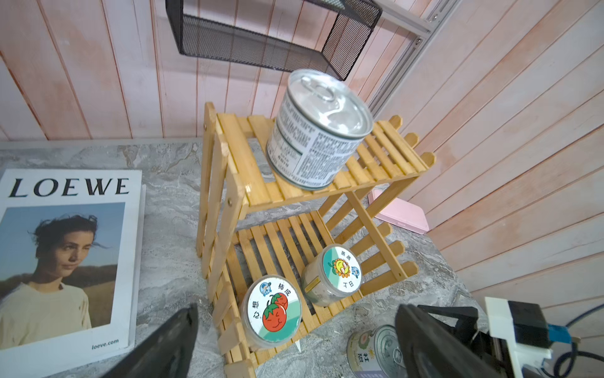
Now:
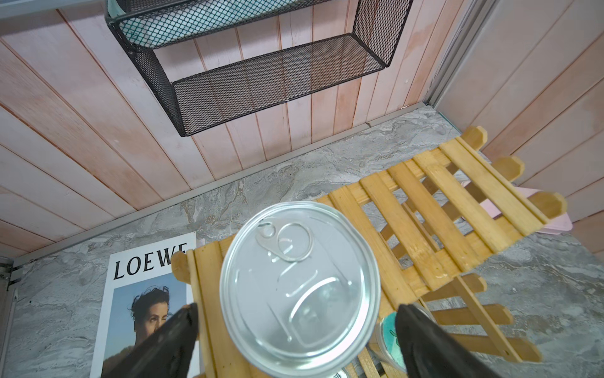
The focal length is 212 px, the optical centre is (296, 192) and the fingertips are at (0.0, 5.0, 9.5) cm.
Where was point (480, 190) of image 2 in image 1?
[398, 147]
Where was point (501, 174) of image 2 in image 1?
[408, 143]
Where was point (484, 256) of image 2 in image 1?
[401, 173]
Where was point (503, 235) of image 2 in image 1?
[409, 167]
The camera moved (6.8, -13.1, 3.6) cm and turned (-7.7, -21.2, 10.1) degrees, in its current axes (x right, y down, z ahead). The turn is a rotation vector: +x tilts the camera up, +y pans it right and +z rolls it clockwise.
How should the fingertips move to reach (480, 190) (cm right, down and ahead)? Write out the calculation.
In image 1: (398, 147)
Lens distortion: small
With the camera's turn undone = (398, 147) rotated by (7.7, 21.2, -10.1) degrees = (514, 63)
Parallax in y = 63 - 190 = -127 px
Pixels from centre = 63 - 192 = -129 px
Depth = (focal length * move down - pixels from centre * move ahead) / parallax = (212 * (-13.1) - (-129) * 3.6) / (-127) = (-2777.2 - (-464.4)) / (-127) = -2312.8 / (-127) = 18.2 cm
Right of the camera = (x - centre x) * depth / focal length = (480 - 296) * 18.2 / 212 = 15.8 cm
Down from the camera = (y - centre y) * depth / focal length = (190 - 192) * 18.2 / 212 = -0.2 cm
From the fingertips = (right, down, depth) - fingertips = (15.8, -0.2, 18.2) - (0.0, 5.0, 9.5) = (15.8, -5.2, 8.7) cm
Between the fingers? no
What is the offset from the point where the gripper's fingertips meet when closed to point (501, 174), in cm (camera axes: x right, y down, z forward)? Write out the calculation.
In image 1: (408, 143)
Lens distortion: small
With the camera's turn undone = (408, 143) rotated by (7.7, 21.2, -10.1) degrees = (532, 52)
Parallax in y = 52 - 174 = -122 px
Pixels from centre = 52 - 192 = -140 px
Depth = (focal length * move down - pixels from centre * move ahead) / parallax = (212 * (-13.1) - (-140) * 3.6) / (-122) = (-2777.2 - (-504)) / (-122) = -2273.2 / (-122) = 18.6 cm
Right of the camera = (x - centre x) * depth / focal length = (501 - 296) * 18.6 / 212 = 18.0 cm
Down from the camera = (y - centre y) * depth / focal length = (174 - 192) * 18.6 / 212 = -1.6 cm
From the fingertips = (right, down, depth) - fingertips = (18.0, -1.6, 18.6) - (0.0, 5.0, 9.5) = (18.0, -6.6, 9.1) cm
Between the fingers? no
